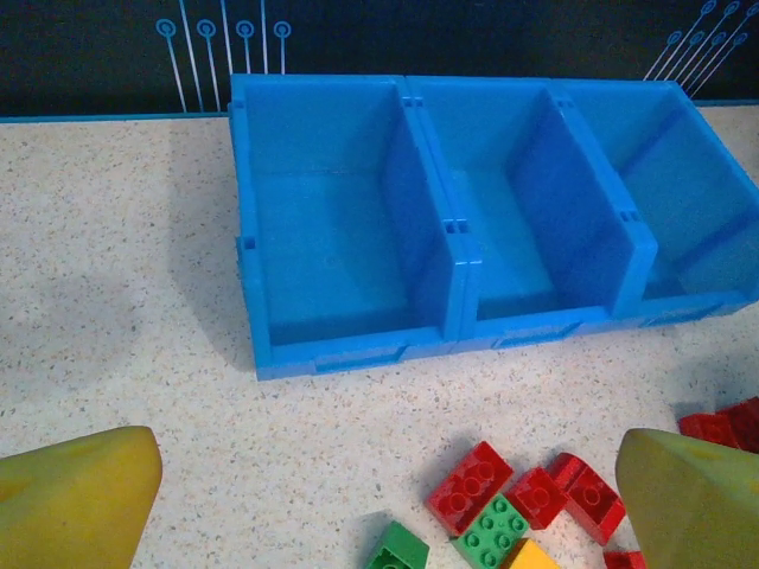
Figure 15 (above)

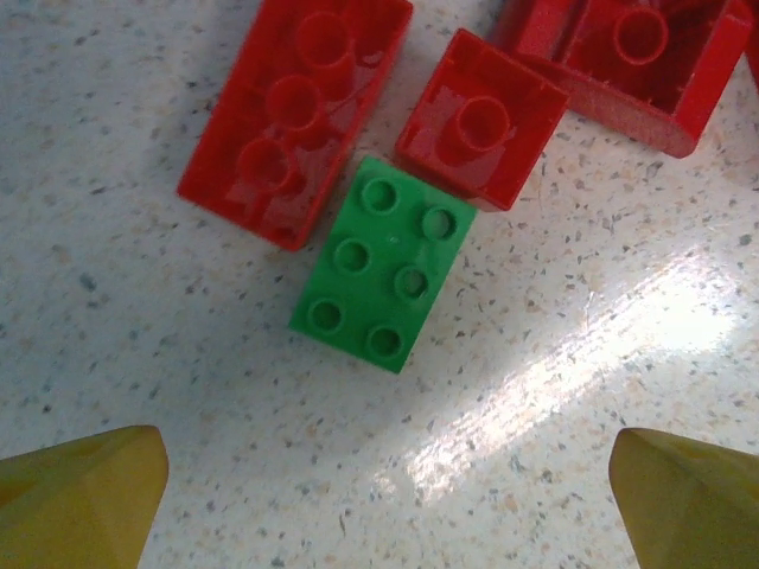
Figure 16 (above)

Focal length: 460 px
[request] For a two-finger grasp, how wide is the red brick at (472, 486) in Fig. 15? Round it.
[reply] 3 cm
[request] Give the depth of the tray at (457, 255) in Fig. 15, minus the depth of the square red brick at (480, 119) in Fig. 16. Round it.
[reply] 21 cm
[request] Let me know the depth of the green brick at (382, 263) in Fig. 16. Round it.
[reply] 12 cm
